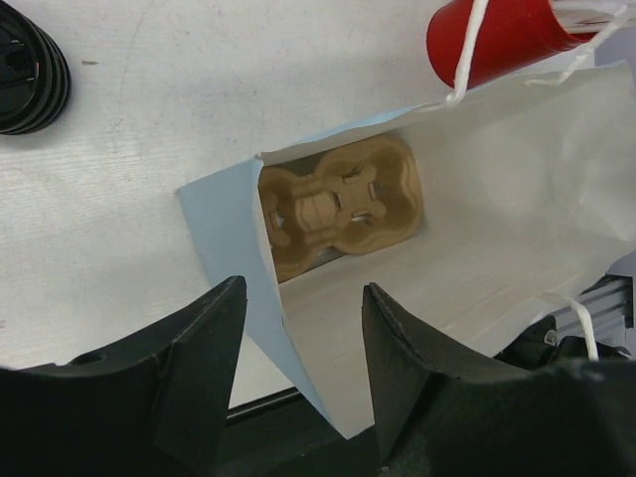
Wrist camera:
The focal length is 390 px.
**Question:** gripper left or right of the red cup seen at x=522, y=34?
**Answer:** left

**Question:** Answer right or left: which side of the gripper is the brown cup carrier seen at x=359, y=206 on in the image?
**Answer:** right

**Question:** If the robot picked up the brown cup carrier seen at x=359, y=206, which way would it have to carry it in the image to reach the red cup seen at x=522, y=34, down or up?
**Answer:** up

